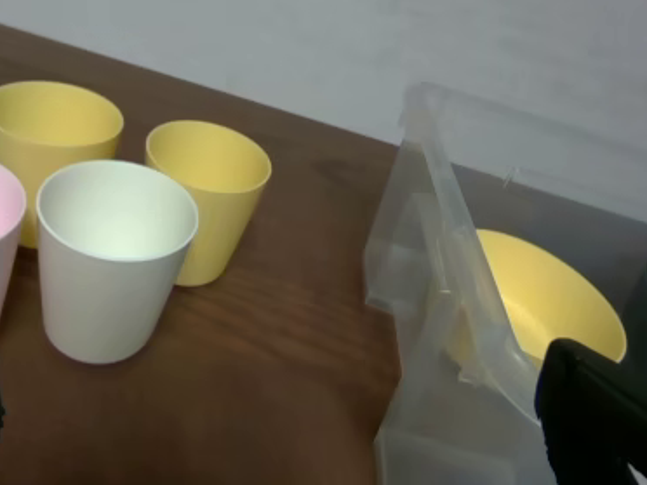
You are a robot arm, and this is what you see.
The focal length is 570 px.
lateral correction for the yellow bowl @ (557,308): right
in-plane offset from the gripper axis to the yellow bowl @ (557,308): 19.5 cm right, then 16.8 cm down
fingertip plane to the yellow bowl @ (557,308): 21.9 cm
